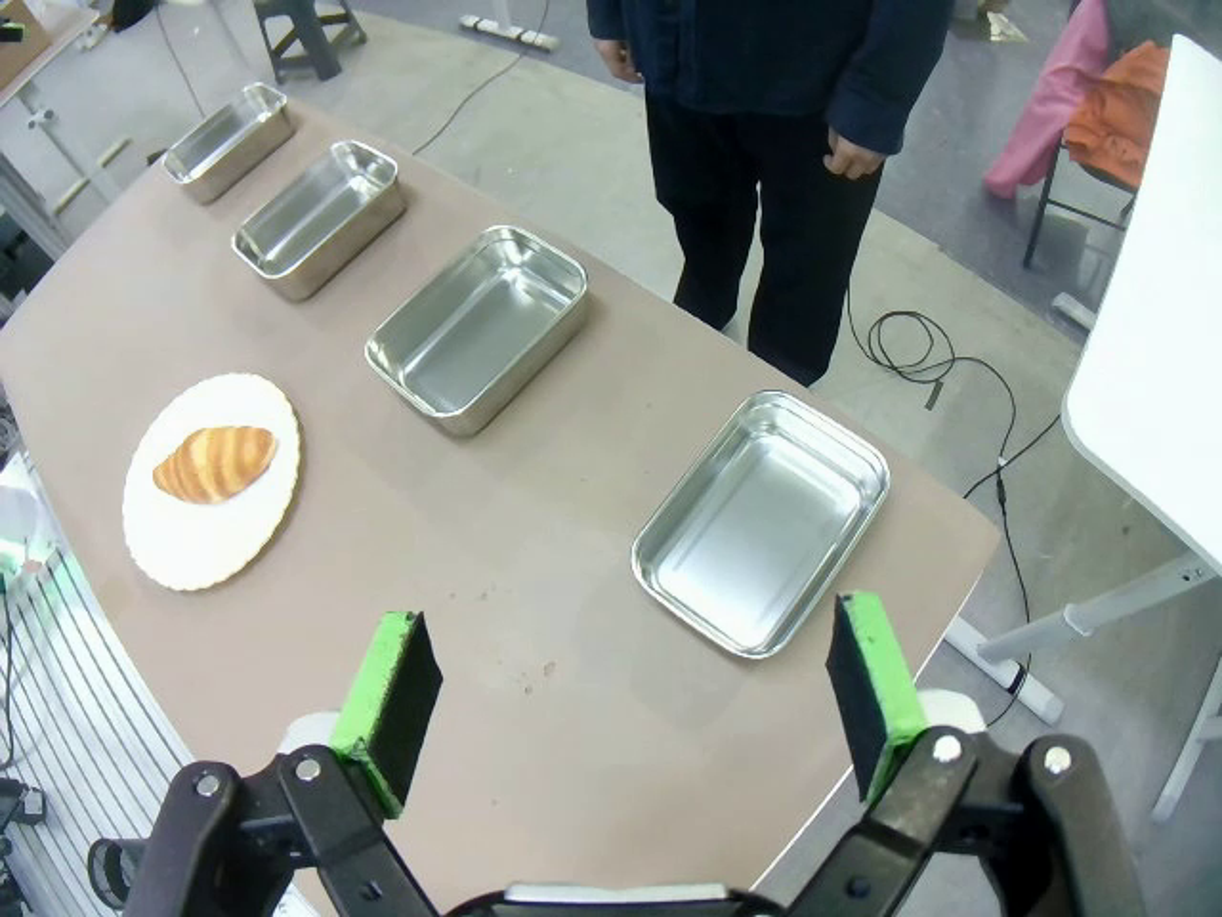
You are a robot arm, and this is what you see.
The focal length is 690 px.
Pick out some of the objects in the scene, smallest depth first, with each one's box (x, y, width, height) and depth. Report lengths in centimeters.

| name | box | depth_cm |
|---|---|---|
| rectangular metal tray | [632, 392, 258, 265] | 52.4 |
| white table | [949, 36, 273, 782] | 54.0 |
| white plate | [122, 374, 178, 216] | 56.0 |
| croissant | [153, 426, 124, 78] | 56.2 |
| rectangular metal tray | [365, 225, 223, 211] | 62.1 |
| rectangular metal tray | [231, 141, 174, 159] | 70.0 |
| rectangular metal tray | [162, 82, 132, 121] | 80.6 |
| pink cloth | [983, 0, 126, 199] | 125.1 |
| orange cloth | [1064, 42, 106, 147] | 126.8 |

